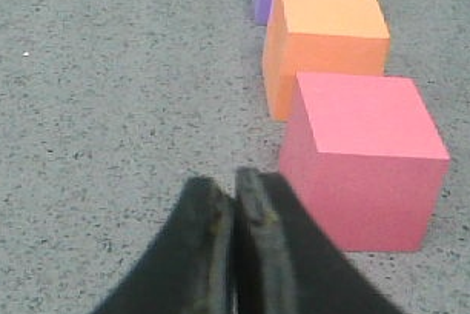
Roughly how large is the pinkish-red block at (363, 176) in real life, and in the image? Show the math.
Real span ≈ 8.3 cm
Opposite edges: (360, 249), (369, 75)
Apparent span = √((369 − 360)² + (249 − 75)²) = 174 px
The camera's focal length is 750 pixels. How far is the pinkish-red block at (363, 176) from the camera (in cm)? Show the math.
Distance = focal length × real span ÷ apparent span = 750 × 8.3 ÷ 174 = 35.8 cm
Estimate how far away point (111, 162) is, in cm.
38.9
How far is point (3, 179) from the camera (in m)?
0.370
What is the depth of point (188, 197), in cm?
11.1
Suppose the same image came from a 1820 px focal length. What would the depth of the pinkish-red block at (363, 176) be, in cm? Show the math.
Distance = focal length × real span ÷ apparent span = 1820 × 8.3 ÷ 174 = 86.8 cm
